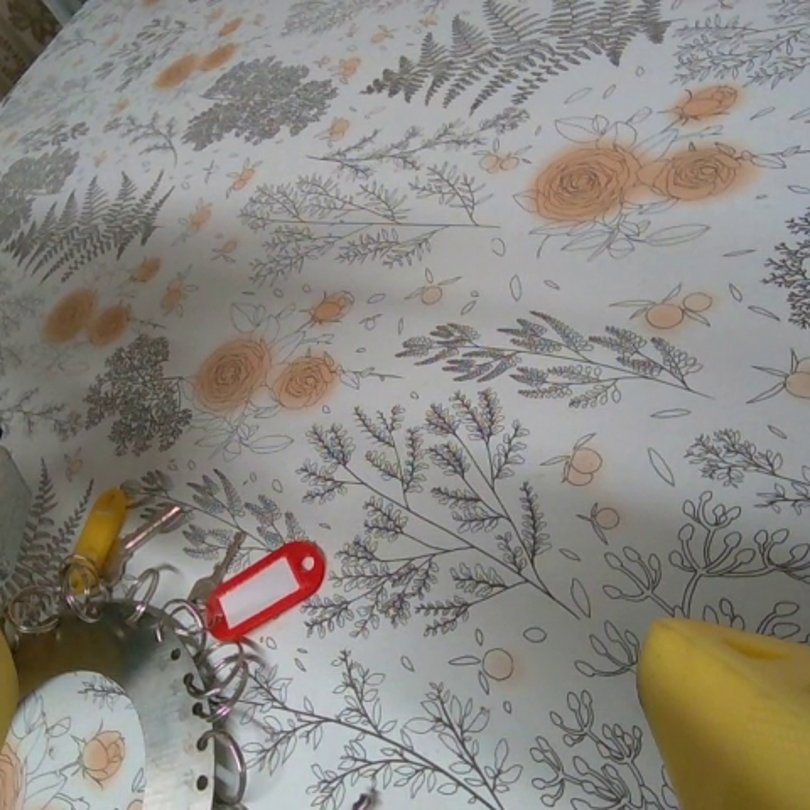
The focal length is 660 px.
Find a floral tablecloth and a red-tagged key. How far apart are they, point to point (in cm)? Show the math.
Floral tablecloth: pixel (652, 338), depth: about 22.4 cm
Red-tagged key: pixel (264, 589), depth: about 24.0 cm
Offset in the image plane: about 16.1 cm
Depth offset = 24.0 - 22.4 = 1.6 cm
Total distance = sqrt(offset in the image plane^2 + depth offset^2) = sqrt(16.1^2 + 1.6^2) = 16.2 cm
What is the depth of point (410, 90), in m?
0.360
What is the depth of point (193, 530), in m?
0.270
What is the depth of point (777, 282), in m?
0.214
